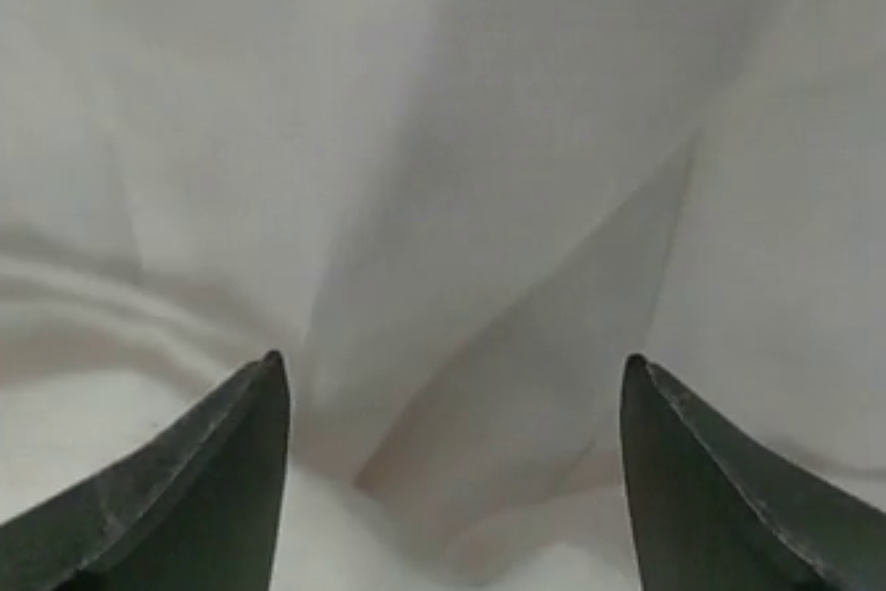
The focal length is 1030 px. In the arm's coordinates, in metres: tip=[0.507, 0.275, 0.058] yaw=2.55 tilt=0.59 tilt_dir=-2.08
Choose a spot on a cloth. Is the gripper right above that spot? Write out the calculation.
Cloth: pixel (454, 6)
Spot straight below the gripper: (463, 305)
Error right in the picture ≈ 0.000 m
Error up in the picture ≈ 0.053 m
Picture right, in the arm's axes = (cos(yaw), sin(yaw)) = (cos(2.55), sin(2.55)) = (-0.830, 0.558)
Picture up, in the arm's axes = (-sin(yaw), cos(yaw)) = (-0.558, -0.830)
Move = error right × picture right + error up × picture up = 0.000 × (-0.830, 0.558) + 0.053 × (-0.558, -0.830) = (-0.030, -0.044) m
New position = tip + move = (0.507, 0.275) + (-0.030, -0.044) = (0.477, 0.231) m
Length of the move = √((-0.030)² + (-0.044)²) = 0.053 m
Lined up (within 0.02 m)? 0.053 ≥ 0.02, so no
